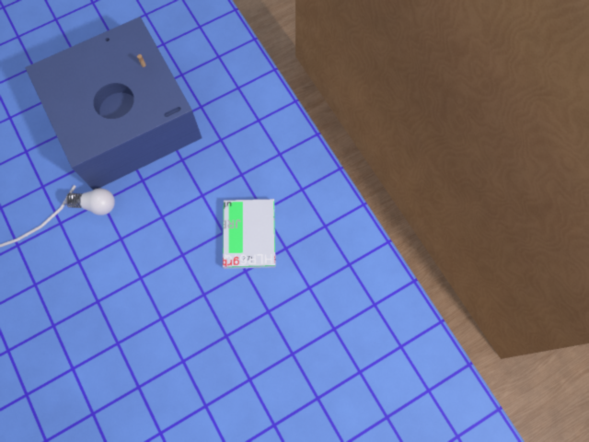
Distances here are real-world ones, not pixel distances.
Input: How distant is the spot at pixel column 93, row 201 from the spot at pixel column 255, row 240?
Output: 17.9 centimeters
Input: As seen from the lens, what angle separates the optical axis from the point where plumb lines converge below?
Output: 18 degrees
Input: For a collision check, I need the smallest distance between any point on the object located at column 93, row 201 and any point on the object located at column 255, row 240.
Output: 12.0 centimeters
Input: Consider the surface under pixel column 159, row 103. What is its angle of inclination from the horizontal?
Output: 0 degrees
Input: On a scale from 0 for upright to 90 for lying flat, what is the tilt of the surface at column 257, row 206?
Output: 90 degrees
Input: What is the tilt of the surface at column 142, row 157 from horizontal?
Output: 90 degrees
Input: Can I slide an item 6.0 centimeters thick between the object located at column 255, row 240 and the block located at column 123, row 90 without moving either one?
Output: yes
